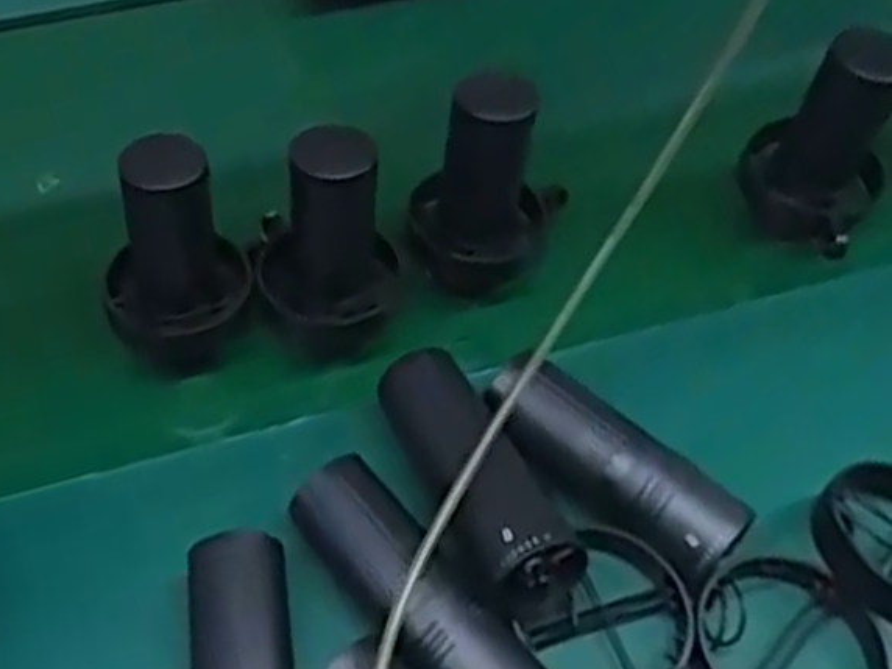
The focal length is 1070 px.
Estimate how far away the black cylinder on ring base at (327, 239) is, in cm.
68.8
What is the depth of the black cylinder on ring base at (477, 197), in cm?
72.9
